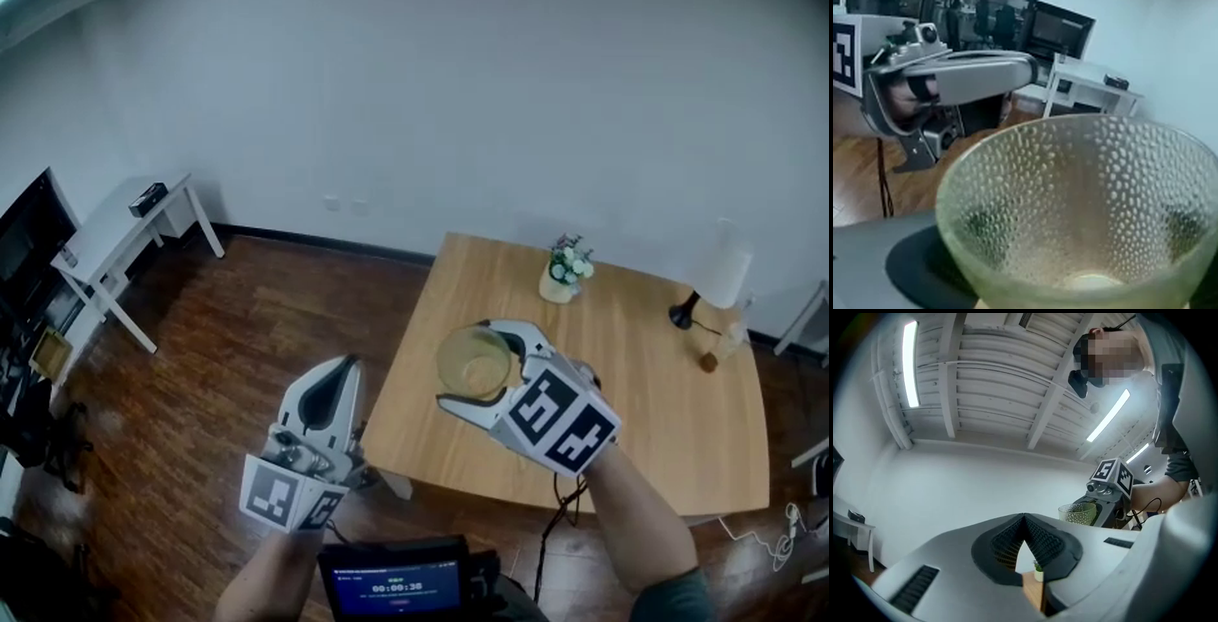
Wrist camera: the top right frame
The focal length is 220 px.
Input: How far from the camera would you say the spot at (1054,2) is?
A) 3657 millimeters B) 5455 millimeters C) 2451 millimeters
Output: C)
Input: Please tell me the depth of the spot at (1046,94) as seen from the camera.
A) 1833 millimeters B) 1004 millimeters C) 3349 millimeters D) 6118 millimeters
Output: C)
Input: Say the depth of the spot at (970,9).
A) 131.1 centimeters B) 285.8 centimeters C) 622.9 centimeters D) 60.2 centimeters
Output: B)
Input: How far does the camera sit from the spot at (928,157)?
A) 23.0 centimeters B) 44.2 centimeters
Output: A)
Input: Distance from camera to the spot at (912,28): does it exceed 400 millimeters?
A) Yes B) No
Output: B)
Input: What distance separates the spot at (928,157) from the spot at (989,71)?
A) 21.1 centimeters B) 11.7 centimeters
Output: B)
